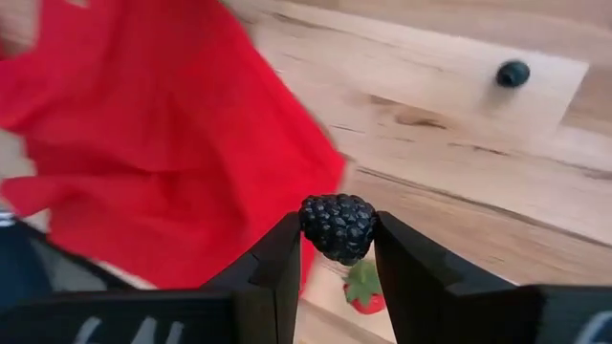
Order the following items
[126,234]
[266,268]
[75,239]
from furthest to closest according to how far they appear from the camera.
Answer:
[75,239]
[126,234]
[266,268]

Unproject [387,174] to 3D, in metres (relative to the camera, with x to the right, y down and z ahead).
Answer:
(0.052, 0.001, 0.212)

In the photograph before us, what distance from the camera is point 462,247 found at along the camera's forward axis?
206mm

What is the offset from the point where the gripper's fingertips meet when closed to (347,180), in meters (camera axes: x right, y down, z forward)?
(0.015, -0.013, 0.115)

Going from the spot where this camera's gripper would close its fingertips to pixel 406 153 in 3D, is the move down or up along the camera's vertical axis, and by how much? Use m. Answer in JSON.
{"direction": "up", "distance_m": 0.031}

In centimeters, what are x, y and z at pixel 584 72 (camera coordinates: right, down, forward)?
(14.2, -5.2, 16.0)

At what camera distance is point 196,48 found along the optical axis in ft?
0.717

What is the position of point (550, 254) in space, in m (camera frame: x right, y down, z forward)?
(0.145, 0.050, 0.187)

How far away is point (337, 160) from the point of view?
0.217 meters

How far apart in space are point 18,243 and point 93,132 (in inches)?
46.06

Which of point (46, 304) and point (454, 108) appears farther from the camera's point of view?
point (454, 108)

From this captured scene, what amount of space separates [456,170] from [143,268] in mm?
318

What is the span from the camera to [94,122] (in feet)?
0.943

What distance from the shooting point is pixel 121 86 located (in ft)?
0.898

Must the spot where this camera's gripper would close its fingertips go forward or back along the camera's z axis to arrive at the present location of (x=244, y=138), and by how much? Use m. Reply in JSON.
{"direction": "forward", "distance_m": 0.091}

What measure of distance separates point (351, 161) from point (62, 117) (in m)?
0.280

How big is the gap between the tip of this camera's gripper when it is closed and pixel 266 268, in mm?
47

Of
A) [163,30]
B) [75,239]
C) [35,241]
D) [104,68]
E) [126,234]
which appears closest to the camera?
[163,30]

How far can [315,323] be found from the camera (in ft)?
0.878

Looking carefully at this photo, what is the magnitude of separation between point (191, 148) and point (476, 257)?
0.227 meters

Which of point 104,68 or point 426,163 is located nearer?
point 426,163

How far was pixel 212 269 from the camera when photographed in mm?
288

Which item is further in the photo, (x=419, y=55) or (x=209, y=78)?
(x=209, y=78)

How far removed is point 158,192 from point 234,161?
0.412 ft

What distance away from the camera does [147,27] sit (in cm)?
25.1

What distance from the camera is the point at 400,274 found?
3.10 inches

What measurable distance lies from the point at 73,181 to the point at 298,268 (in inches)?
11.94
